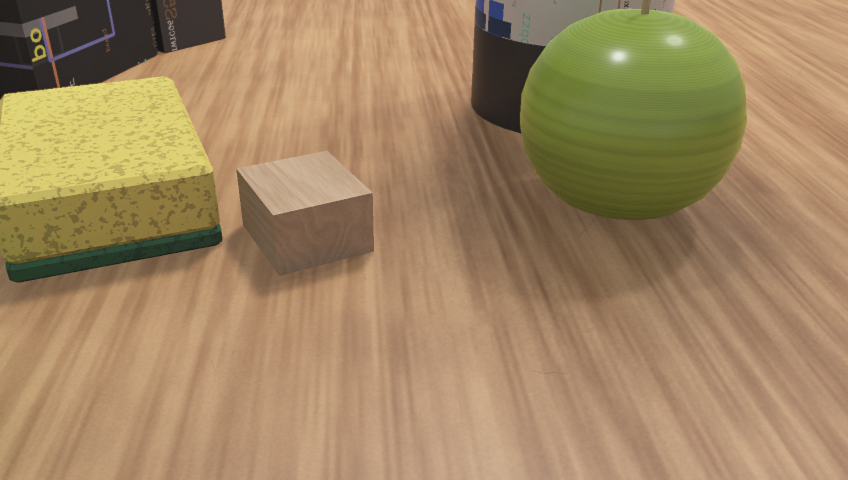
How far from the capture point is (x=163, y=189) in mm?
238

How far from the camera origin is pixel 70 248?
0.23 m

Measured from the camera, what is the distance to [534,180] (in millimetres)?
301

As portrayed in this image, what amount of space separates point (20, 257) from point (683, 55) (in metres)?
0.21

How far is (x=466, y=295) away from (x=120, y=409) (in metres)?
0.10

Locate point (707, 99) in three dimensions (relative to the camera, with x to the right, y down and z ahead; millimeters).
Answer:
(85, -42, 233)

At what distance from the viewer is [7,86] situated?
35.8 cm

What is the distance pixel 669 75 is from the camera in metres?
0.23

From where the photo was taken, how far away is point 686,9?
54.5 centimetres

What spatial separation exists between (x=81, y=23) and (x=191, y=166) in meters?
0.18

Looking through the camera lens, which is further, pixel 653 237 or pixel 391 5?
pixel 391 5

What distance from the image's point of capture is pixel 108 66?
0.40 m

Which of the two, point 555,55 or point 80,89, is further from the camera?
point 80,89

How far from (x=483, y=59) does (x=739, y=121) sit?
133 millimetres

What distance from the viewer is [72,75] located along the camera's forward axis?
37.4cm

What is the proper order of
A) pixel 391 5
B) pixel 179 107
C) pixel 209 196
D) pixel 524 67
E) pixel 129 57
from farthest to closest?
1. pixel 391 5
2. pixel 129 57
3. pixel 524 67
4. pixel 179 107
5. pixel 209 196

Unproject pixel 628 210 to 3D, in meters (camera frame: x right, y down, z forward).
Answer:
(0.066, -0.010, 0.251)
